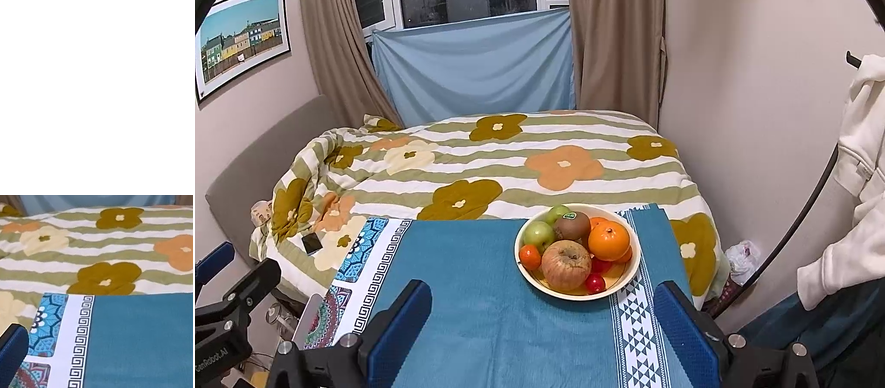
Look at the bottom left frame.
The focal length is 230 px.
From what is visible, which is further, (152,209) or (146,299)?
(152,209)

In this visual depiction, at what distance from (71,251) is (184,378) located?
2.721 ft

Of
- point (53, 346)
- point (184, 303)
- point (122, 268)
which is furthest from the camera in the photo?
point (122, 268)

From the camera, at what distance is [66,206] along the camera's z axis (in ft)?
5.424

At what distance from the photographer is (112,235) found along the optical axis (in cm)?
112.8

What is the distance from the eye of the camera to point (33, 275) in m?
0.955

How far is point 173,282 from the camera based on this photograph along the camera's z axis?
824 millimetres

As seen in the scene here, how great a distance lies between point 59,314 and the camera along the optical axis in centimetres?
50.1

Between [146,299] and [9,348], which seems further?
[146,299]

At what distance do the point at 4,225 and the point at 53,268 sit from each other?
0.574m

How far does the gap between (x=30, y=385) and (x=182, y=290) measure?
0.625 meters

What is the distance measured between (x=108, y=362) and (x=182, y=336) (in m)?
0.153

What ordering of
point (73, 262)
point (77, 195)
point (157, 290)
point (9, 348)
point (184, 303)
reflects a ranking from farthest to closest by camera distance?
1. point (77, 195)
2. point (73, 262)
3. point (157, 290)
4. point (184, 303)
5. point (9, 348)

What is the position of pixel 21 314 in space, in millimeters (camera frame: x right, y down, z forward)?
(-270, 87, 781)

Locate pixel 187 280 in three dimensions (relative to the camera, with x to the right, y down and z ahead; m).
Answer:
(0.352, -0.037, 0.823)

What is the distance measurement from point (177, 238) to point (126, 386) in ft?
2.852

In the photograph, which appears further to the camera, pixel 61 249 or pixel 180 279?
pixel 61 249

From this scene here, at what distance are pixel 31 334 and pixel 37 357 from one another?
0.207ft

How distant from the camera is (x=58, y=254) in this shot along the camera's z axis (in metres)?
1.044

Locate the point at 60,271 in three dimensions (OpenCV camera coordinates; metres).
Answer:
(-0.153, -0.082, 0.956)

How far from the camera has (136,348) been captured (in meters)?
0.415

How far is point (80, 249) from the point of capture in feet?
3.490

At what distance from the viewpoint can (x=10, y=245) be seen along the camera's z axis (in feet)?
3.662
